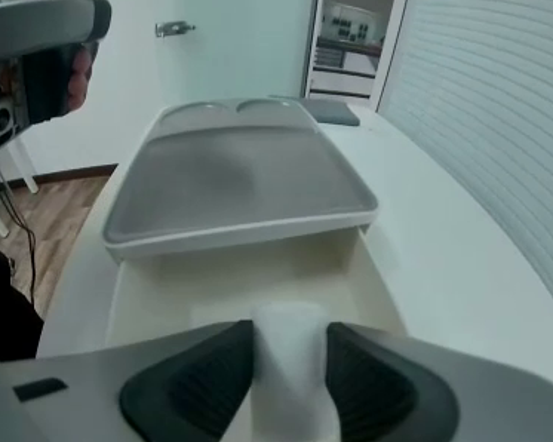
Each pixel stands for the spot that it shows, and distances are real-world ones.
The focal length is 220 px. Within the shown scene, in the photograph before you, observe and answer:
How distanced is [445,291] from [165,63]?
1572 mm

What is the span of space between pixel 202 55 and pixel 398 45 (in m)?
1.105

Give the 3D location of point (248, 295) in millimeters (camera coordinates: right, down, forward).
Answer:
(-25, 66, 193)

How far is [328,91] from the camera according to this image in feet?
5.536

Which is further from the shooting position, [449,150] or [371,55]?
[371,55]

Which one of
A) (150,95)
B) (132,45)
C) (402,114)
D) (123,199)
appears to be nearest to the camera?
(123,199)

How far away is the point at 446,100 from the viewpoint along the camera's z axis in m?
0.355

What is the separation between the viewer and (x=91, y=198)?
1425 millimetres

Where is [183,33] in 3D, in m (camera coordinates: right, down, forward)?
(-0.514, -1.003, 0.940)

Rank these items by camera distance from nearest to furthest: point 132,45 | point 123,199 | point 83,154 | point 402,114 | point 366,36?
point 123,199 < point 402,114 < point 132,45 < point 83,154 < point 366,36

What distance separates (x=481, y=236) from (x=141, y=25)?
1673 millimetres

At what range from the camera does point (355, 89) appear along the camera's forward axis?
5.781ft

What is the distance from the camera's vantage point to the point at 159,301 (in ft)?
0.598

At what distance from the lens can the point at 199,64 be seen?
112.0 centimetres

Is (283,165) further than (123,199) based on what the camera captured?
Yes

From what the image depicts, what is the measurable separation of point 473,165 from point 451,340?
13.28 inches

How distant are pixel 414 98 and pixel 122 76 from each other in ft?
5.132

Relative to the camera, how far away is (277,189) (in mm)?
167

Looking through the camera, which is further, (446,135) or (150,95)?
(150,95)

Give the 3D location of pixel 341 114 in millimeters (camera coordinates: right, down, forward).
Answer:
(155, -254, 490)

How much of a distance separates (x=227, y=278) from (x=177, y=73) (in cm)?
142.9

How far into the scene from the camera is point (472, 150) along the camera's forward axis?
320mm

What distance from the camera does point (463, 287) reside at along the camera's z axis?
0.652 ft
